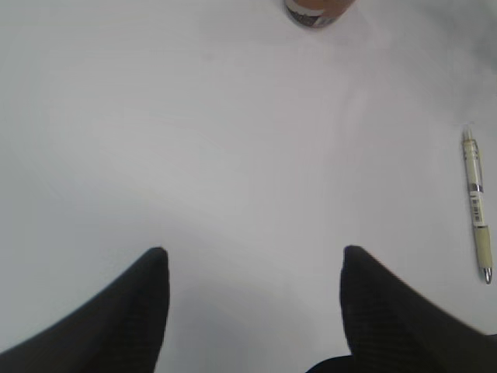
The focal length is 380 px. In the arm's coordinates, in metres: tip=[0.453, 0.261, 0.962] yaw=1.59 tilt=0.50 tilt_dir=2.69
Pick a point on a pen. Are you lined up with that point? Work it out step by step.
Pen: at (471, 153)
Spot straight below the gripper: (195, 231)
Offset right in the image ≈ 0.253 m
Offset up in the image ≈ 0.069 m
Image right, in the arm's axes = (cos(yaw), sin(yaw)) = (cos(1.59), sin(1.59)) = (-0.019, 1.000)
Image up, in the arm's axes = (-sin(yaw), cos(yaw)) = (-1.000, -0.019)
Move = offset right × image right + offset up × image up = 0.253 × (-0.019, 1.000) + 0.069 × (-1.000, -0.019) = (-0.074, 0.252) m
Target = tip + move = (0.453, 0.261) + (-0.074, 0.252) = (0.379, 0.513) m
Distance to move = √((-0.074)² + 0.252²) = 0.263 m
Lined up (within 0.02 m)? 0.263 ≥ 0.02, so no
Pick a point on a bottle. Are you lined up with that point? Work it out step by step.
Bottle: at (313, 13)
Spot straight below the gripper: (195, 231)
Offset right in the image ≈ 0.089 m
Offset up in the image ≈ 0.175 m
Image right, in the arm's axes = (cos(yaw), sin(yaw)) = (cos(1.59), sin(1.59)) = (-0.019, 1.000)
Image up, in the arm's axes = (-sin(yaw), cos(yaw)) = (-1.000, -0.019)
Move = offset right × image right + offset up × image up = 0.089 × (-0.019, 1.000) + 0.175 × (-1.000, -0.019) = (-0.177, 0.086) m
Target = tip + move = (0.453, 0.261) + (-0.177, 0.086) = (0.276, 0.347) m
Distance to move = √((-0.177)² + 0.086²) = 0.197 m
Lined up (within 0.02 m)? 0.197 ≥ 0.02, so no
